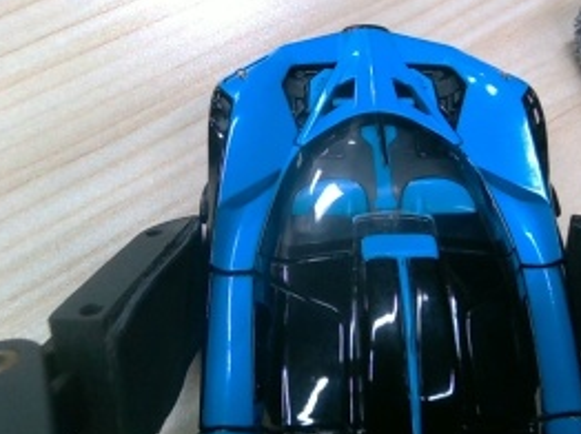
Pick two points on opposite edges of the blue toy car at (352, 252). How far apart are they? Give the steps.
Real size: about 5.9 cm
Endpoints: (211, 252), (562, 252)
Apparent size = 562 - 211 = 351 px
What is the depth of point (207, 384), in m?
0.07
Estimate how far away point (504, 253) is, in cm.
8.0
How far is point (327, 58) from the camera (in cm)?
9.2
